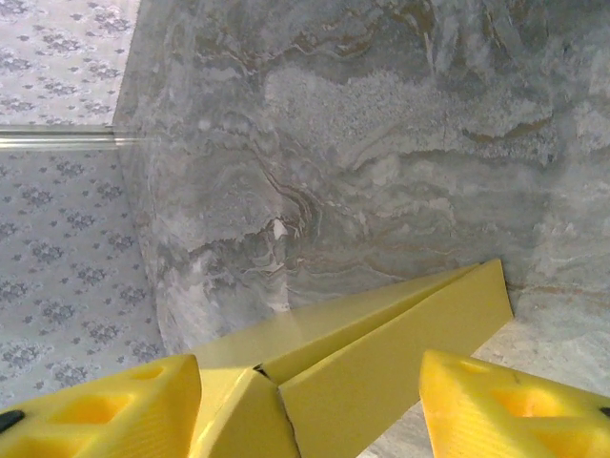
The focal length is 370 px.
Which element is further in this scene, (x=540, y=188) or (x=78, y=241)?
(x=78, y=241)

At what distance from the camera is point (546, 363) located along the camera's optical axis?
0.17 meters

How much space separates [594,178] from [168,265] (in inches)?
23.69

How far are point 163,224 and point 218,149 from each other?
261mm

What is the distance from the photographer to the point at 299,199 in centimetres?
30.4

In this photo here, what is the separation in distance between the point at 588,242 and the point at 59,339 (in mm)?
792

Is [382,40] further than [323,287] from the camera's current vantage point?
No

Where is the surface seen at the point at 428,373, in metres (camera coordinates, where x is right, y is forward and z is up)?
(0.029, 0.089, -0.034)

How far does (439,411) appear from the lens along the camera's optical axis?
83mm

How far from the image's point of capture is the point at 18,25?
523mm

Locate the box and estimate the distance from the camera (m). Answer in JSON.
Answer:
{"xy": [382, 358], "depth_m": 0.130}

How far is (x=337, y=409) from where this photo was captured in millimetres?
116

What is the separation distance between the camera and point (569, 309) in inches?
6.30

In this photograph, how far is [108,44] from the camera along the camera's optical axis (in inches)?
23.59

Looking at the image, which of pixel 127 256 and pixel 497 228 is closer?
pixel 497 228

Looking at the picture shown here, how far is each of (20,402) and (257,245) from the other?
56.3cm

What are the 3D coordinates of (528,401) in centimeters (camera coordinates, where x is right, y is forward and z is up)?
(4.3, 7.2, -3.3)

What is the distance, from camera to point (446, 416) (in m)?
0.08
